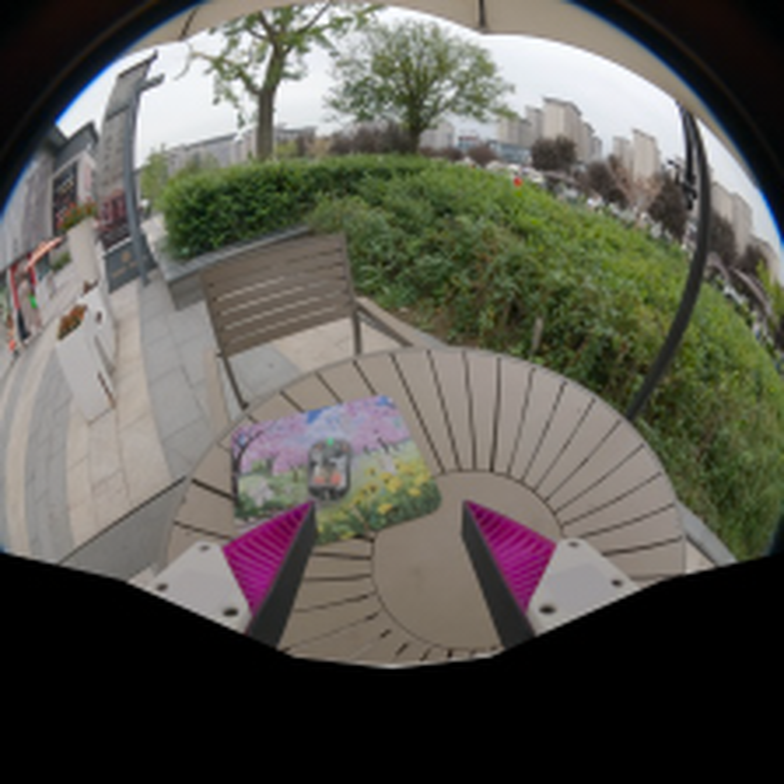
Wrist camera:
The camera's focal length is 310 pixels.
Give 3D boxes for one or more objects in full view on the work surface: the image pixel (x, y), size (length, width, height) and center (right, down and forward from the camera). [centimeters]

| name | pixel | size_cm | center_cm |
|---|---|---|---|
| floral mouse pad | [362, 470] | [26.9, 21.3, 2.9] | [-9.6, 9.7, 40.0] |

